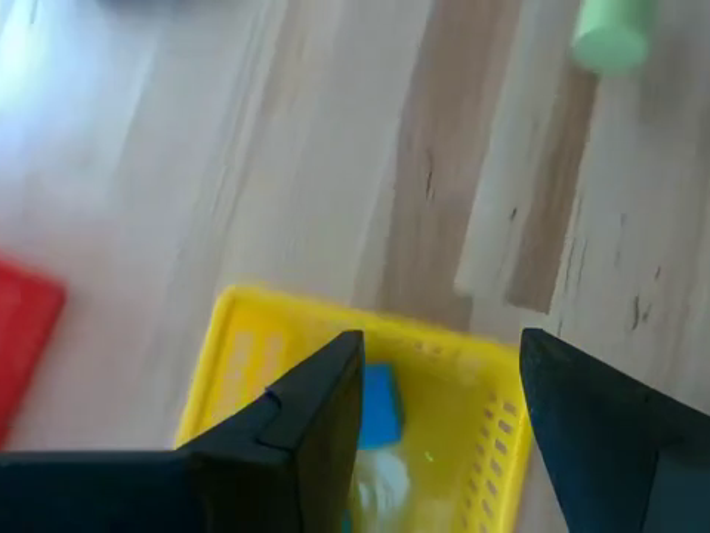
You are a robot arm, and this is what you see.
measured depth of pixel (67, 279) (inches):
10
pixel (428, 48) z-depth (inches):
9
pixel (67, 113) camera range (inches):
10
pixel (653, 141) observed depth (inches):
8
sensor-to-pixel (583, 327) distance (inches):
8
